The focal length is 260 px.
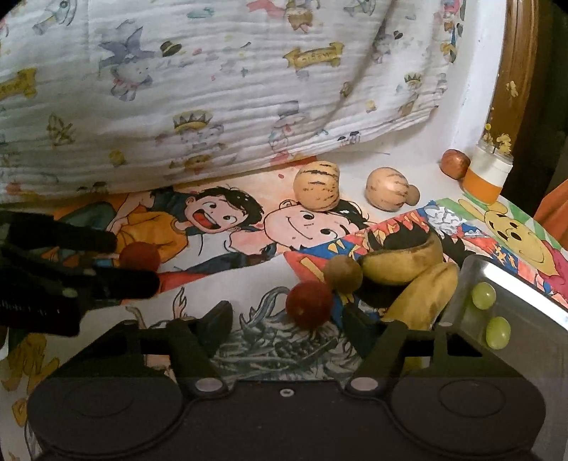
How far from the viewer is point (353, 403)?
4.9 cm

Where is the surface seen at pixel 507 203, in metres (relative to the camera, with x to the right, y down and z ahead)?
(0.447, -0.084, 0.395)

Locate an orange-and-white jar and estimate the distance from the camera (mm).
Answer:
(488, 174), 349 mm

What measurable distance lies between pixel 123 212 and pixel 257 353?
191 mm

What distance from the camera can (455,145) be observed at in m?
0.48

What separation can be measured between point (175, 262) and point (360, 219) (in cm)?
19.2

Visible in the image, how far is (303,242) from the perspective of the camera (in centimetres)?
23.6

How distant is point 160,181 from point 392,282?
23.2cm

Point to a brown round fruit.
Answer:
(343,274)

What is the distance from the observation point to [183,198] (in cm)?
25.9

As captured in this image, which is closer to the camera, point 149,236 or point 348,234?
point 149,236

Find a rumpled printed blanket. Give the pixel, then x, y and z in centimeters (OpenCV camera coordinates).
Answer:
(213, 82), at (-6.5, -14.4, 19.6)

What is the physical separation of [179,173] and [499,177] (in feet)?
1.60

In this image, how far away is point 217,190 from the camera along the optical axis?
0.28 m

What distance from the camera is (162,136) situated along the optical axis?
0.20m

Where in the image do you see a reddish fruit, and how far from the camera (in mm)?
(455, 163), 427 mm

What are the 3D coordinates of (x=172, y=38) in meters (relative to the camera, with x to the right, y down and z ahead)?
(-0.094, -0.169, 0.153)

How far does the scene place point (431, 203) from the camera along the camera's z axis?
0.33 meters

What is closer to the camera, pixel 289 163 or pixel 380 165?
pixel 289 163

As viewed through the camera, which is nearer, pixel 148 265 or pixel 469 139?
pixel 148 265

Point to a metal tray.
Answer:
(525,305)

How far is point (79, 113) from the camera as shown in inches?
5.97
